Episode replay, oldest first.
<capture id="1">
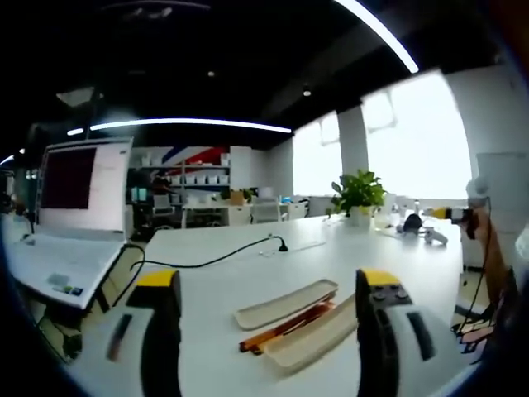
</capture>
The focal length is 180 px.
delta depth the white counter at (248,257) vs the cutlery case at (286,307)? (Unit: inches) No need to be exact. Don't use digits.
eleven inches
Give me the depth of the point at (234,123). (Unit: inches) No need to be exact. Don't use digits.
one hundred fifty-one inches
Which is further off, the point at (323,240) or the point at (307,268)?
the point at (323,240)
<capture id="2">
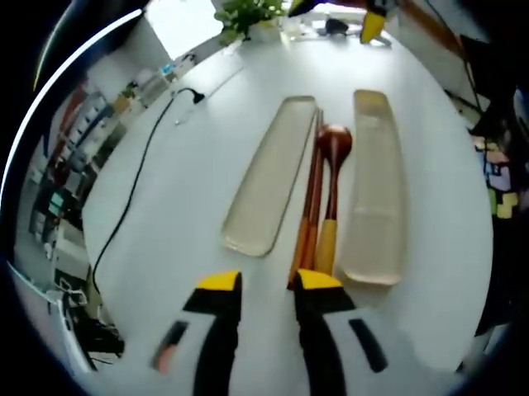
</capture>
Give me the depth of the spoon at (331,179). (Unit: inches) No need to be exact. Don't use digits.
six inches
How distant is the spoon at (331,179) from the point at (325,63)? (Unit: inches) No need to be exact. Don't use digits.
fourteen inches
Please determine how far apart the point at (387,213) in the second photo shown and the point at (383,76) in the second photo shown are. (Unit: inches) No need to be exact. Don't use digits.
twelve inches
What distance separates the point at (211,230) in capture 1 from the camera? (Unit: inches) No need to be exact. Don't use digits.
thirty-nine inches
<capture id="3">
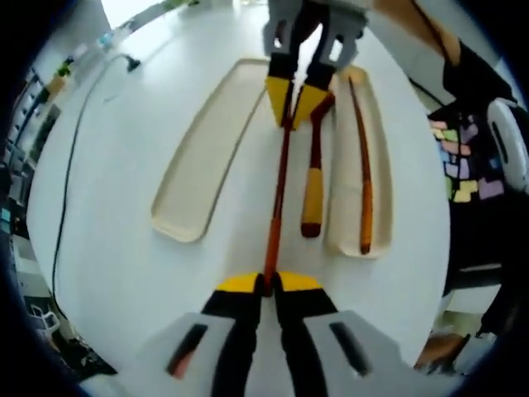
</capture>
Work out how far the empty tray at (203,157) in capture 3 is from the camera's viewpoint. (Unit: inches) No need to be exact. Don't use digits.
six inches
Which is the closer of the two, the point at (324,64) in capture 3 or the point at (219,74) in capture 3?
the point at (324,64) in capture 3
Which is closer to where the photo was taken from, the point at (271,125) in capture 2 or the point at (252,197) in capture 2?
the point at (252,197) in capture 2
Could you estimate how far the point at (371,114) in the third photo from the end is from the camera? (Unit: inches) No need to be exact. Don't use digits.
ninety-four inches
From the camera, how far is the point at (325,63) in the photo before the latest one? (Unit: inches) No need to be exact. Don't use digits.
twelve inches
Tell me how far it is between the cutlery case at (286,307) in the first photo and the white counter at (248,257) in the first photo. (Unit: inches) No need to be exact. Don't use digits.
twelve inches
